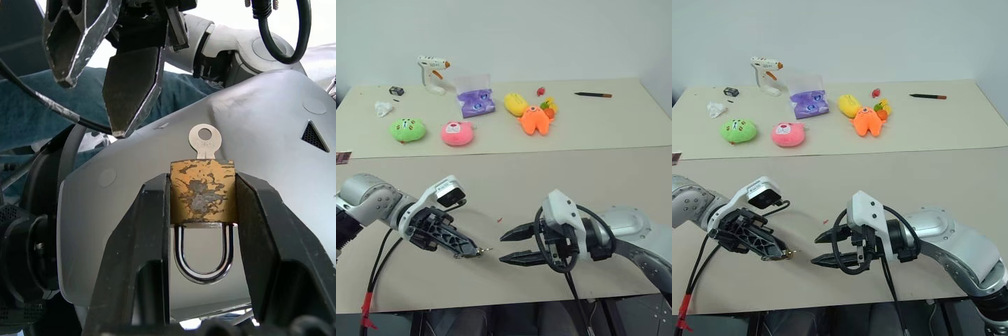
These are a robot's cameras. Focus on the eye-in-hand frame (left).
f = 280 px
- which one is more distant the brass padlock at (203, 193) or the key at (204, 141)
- It's the key.
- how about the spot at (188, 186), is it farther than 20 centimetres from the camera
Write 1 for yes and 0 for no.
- 0
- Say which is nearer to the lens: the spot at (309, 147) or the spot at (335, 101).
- Should be the spot at (309, 147).
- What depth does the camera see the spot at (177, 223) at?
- 9.3 centimetres.
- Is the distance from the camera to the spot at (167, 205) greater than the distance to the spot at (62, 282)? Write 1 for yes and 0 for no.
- 0
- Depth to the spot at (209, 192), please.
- I'd say 9.3 centimetres.
